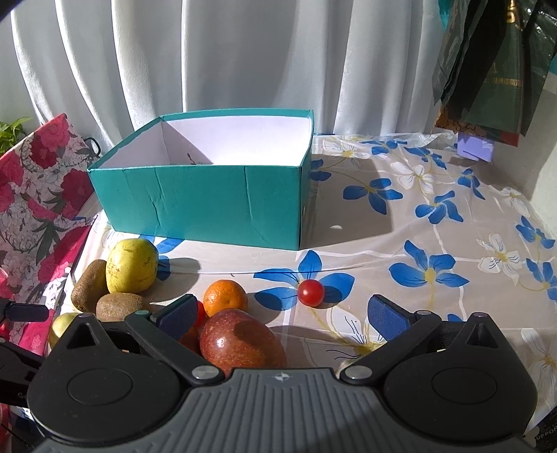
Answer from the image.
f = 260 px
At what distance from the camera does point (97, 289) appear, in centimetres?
23.1 cm

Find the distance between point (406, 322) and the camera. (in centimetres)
8.9 cm

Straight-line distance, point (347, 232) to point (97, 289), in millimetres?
312 mm

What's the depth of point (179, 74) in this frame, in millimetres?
438 mm

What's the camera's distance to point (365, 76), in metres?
0.470 m

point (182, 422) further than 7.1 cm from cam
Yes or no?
no

